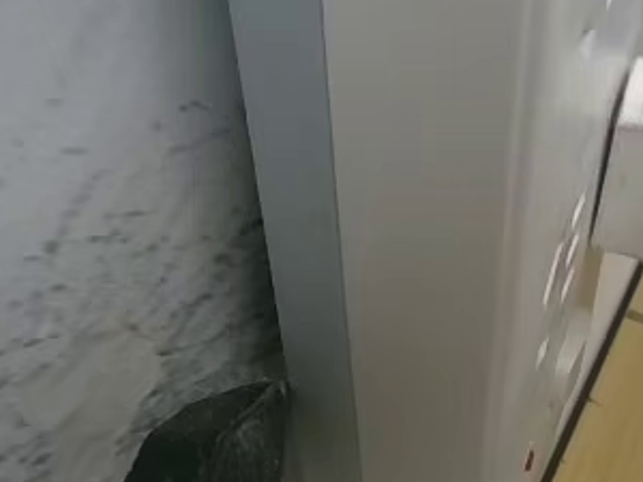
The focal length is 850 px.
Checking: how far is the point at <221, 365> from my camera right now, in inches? 3.9 inches.
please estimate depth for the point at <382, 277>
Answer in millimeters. 88 millimeters.
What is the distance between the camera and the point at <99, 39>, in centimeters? 7.3 centimeters.
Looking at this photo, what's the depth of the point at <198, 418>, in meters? 0.074 meters.
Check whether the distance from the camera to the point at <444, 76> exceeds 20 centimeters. No.
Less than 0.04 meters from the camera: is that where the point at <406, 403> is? No.
